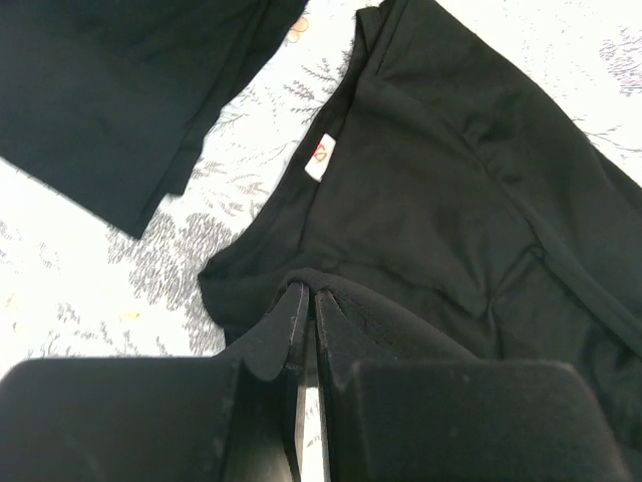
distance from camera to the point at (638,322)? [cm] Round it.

29 cm.

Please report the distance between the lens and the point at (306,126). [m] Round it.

0.29 m.

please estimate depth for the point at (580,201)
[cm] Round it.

28 cm.

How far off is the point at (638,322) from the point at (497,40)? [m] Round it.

0.23 m.

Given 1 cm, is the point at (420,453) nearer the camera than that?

No.

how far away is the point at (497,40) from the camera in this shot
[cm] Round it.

28 cm.

